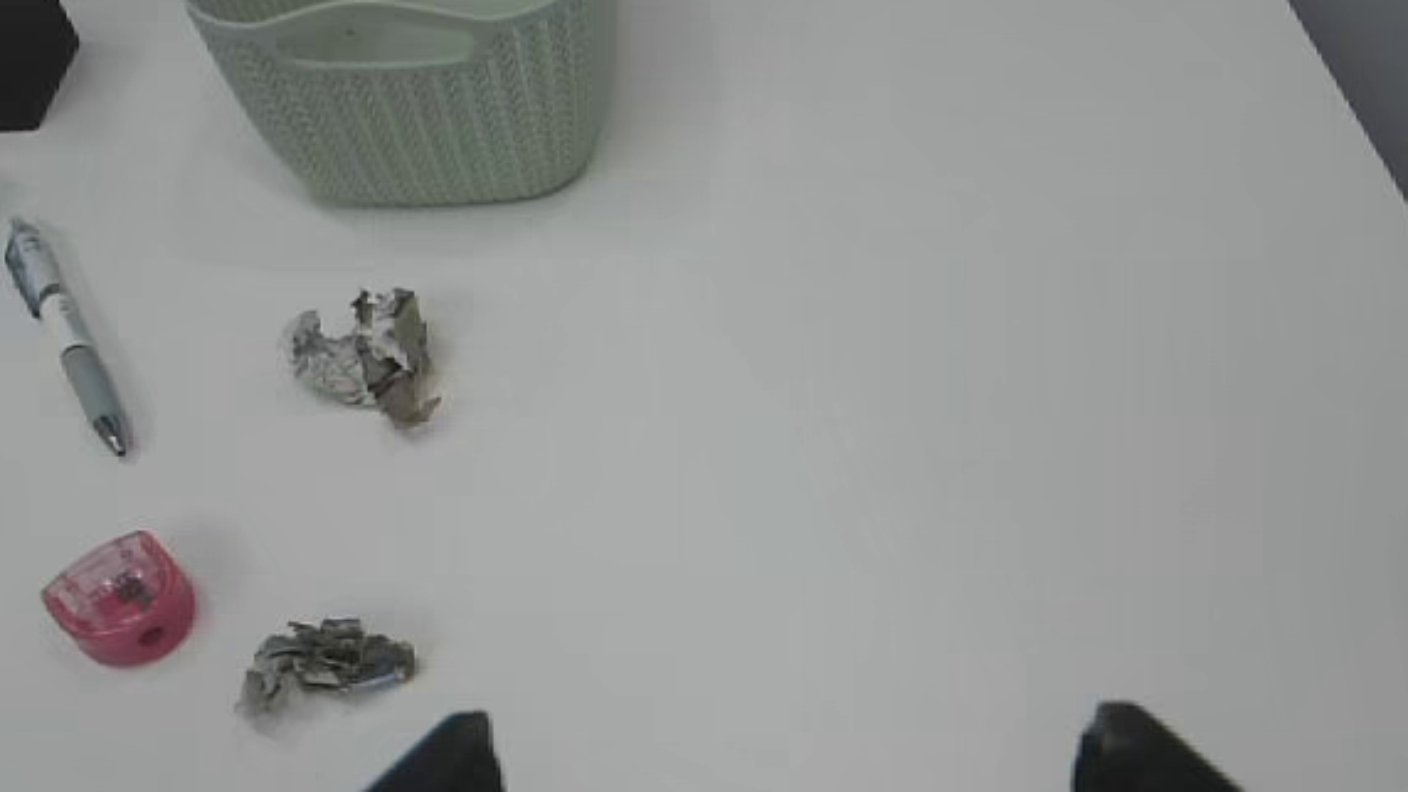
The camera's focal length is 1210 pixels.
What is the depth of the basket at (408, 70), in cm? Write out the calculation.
Physical span ≈ 14.4 cm
Opposite edges: (223, 75), (610, 75)
Apparent span = 610 - 223 = 387 px
Distance from the camera = focal length · physical span / apparent span = 1210 · 14.4 / 387 = 45.0 cm
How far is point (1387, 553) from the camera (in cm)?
40.3
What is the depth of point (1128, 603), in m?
0.391
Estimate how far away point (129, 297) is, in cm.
47.8
